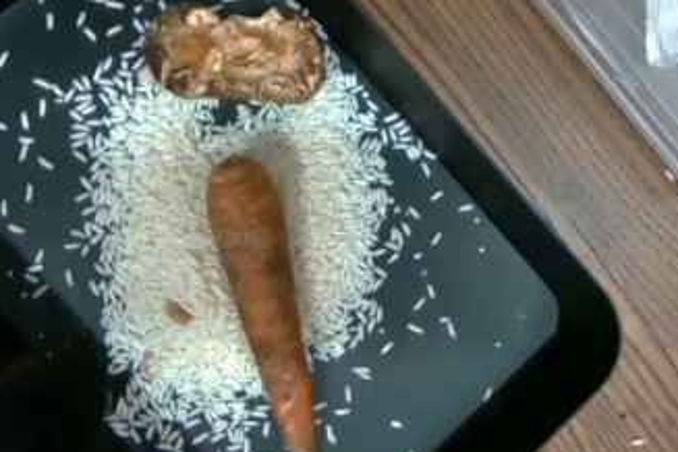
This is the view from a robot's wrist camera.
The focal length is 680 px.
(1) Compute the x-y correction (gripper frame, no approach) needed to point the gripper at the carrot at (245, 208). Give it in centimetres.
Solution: Left 6.5cm, down 6.0cm.
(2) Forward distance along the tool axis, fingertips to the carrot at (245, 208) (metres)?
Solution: 0.133m.
